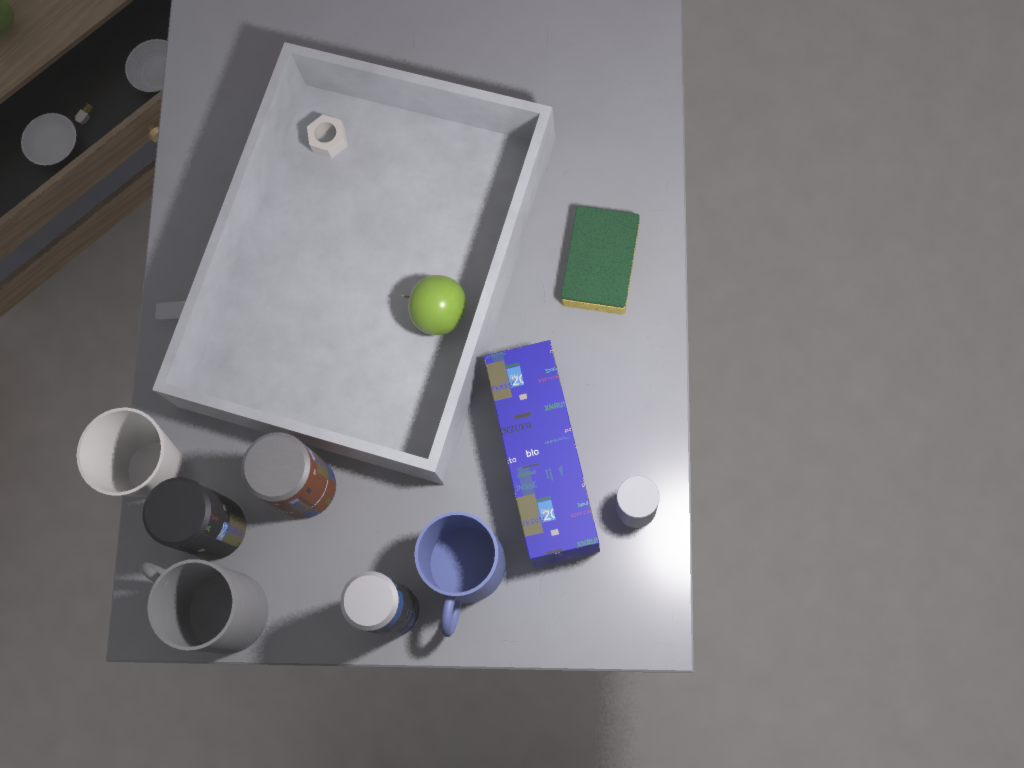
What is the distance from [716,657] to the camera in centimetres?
210.0

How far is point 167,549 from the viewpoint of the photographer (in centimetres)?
125.4

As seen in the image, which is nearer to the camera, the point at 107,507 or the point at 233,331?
the point at 233,331

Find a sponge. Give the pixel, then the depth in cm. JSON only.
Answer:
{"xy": [600, 260], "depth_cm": 126.4}

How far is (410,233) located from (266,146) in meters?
0.180

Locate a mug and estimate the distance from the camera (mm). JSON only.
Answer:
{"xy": [205, 607], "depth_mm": 1232}

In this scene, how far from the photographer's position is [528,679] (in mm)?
2115

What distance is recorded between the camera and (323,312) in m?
1.302

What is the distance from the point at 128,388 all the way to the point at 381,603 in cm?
137.2

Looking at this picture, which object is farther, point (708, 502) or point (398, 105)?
point (708, 502)

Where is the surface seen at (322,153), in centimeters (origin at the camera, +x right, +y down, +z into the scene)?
(-20.9, -25.4, 134.1)

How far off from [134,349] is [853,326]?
4.432 ft

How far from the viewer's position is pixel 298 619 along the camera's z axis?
48.25 inches

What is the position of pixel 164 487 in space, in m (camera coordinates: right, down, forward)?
(-0.327, 0.097, 1.144)

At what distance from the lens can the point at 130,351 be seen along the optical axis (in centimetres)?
232.3

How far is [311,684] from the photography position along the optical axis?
84.31 inches

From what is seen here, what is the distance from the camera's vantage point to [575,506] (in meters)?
1.161

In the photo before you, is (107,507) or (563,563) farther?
(107,507)

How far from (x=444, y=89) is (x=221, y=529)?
507mm
